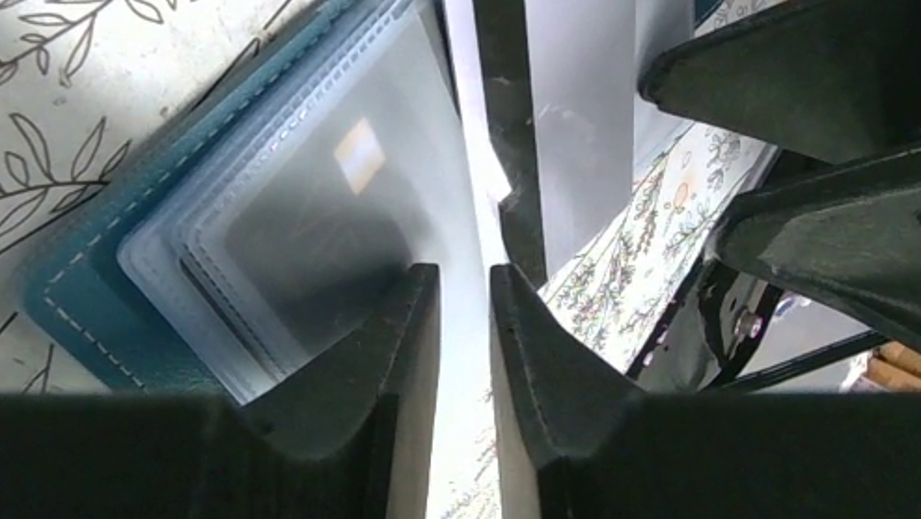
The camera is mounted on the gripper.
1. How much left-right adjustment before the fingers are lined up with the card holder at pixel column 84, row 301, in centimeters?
left: 4.8 cm
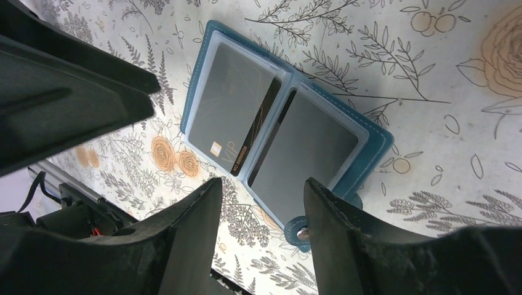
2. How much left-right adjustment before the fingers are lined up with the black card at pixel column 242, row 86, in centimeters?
left: 1.4 cm
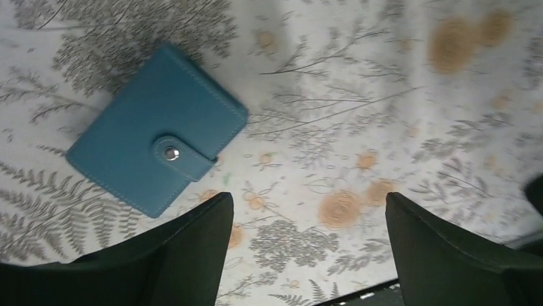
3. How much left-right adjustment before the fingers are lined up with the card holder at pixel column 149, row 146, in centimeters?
left: 11.0 cm
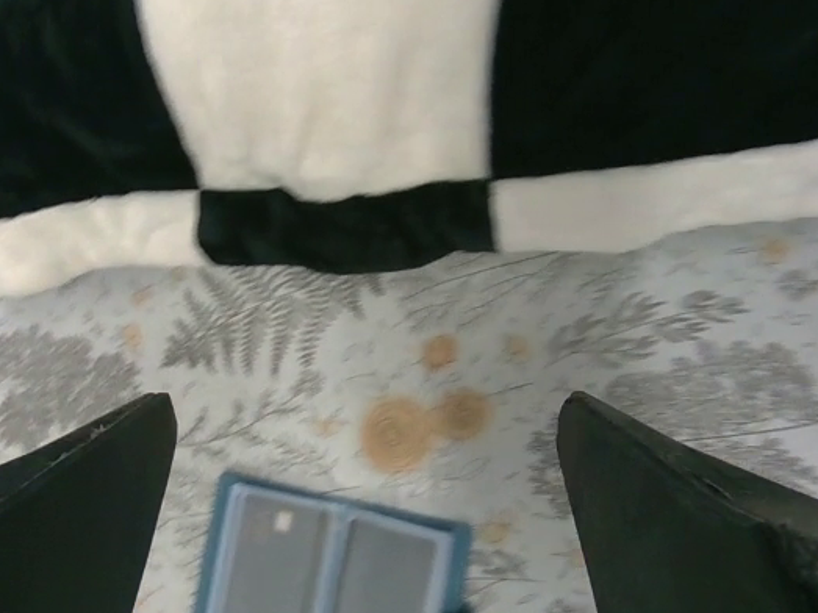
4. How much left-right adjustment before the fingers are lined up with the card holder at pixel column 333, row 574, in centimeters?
left: 1.8 cm
